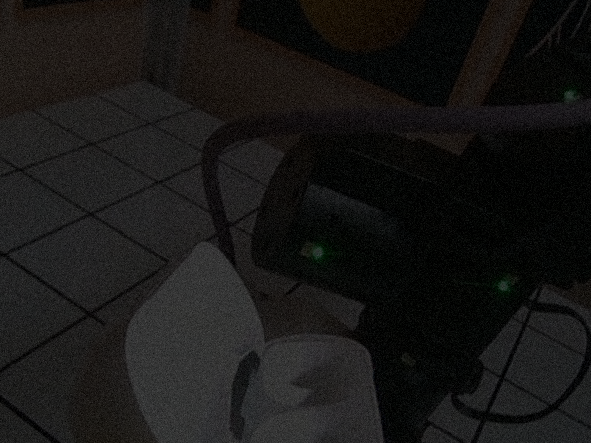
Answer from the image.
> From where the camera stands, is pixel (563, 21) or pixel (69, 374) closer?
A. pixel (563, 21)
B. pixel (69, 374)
B. pixel (69, 374)
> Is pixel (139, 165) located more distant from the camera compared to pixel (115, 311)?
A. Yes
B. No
A. Yes
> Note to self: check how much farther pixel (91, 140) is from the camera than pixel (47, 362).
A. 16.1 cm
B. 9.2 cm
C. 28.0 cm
C. 28.0 cm
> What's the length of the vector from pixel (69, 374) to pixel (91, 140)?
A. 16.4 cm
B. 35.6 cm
B. 35.6 cm
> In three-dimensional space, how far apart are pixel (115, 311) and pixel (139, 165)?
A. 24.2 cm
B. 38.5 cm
A. 24.2 cm
